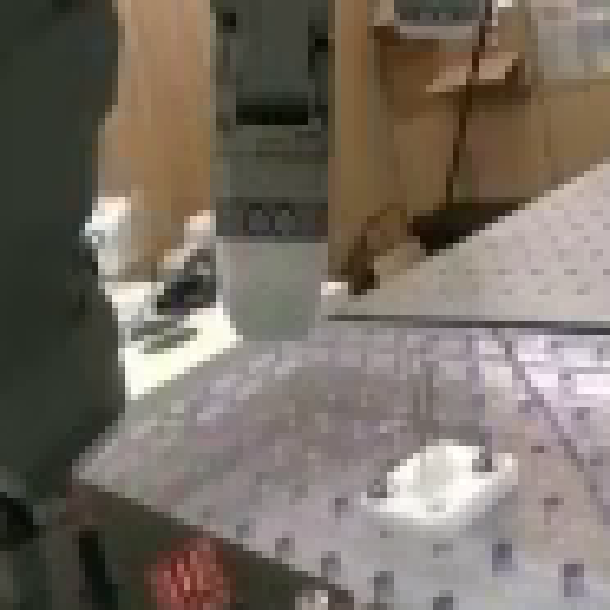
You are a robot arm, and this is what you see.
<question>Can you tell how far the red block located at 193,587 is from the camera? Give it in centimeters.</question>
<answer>23.8 centimeters</answer>
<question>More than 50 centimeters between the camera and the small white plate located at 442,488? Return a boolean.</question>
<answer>false</answer>
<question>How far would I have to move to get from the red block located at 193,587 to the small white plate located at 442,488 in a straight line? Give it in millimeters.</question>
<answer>83 millimeters</answer>
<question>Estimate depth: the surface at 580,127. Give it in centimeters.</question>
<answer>284.7 centimeters</answer>
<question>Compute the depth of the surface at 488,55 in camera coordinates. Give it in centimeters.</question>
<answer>307.1 centimeters</answer>
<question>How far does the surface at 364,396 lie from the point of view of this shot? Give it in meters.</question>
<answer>0.396 meters</answer>
